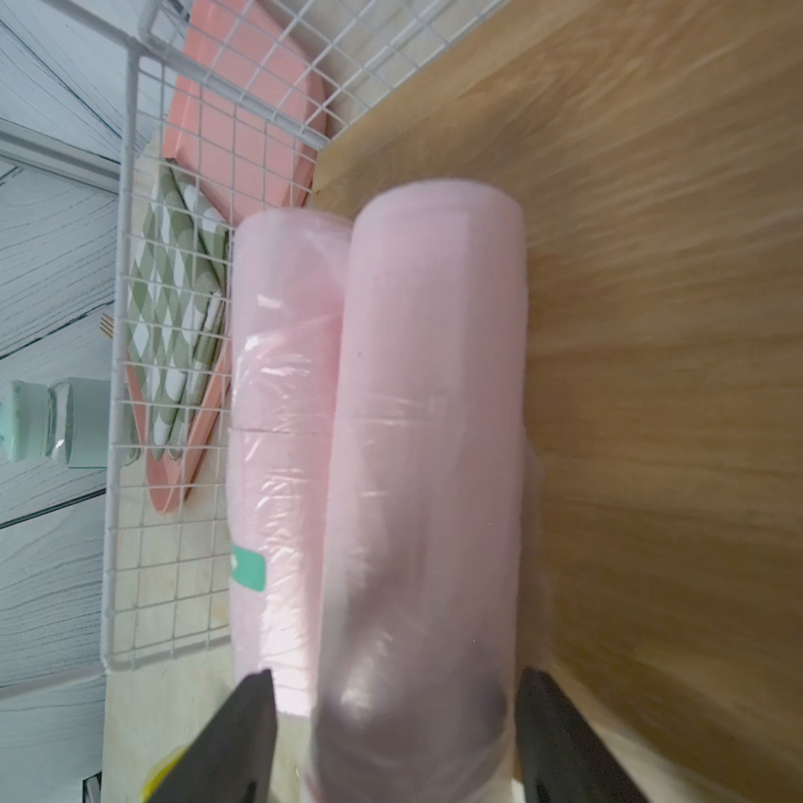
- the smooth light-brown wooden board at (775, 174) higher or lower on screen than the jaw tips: higher
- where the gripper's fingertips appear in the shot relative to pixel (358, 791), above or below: above
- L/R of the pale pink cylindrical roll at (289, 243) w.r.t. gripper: left
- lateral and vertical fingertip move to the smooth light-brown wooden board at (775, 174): 6.7 cm right, then 9.0 cm up
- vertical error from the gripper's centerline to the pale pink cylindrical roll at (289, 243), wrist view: 7.5 cm up
